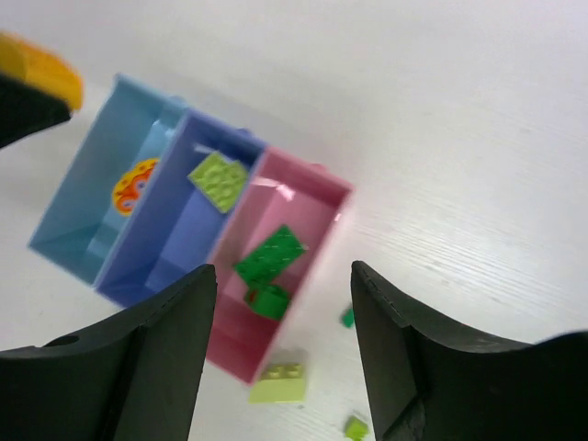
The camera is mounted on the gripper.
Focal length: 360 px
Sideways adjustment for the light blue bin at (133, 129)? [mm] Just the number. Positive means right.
-151
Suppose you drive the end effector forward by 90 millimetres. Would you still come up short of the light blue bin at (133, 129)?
yep
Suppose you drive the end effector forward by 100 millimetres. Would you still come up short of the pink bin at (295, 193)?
yep
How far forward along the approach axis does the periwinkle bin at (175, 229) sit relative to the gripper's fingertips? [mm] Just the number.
144
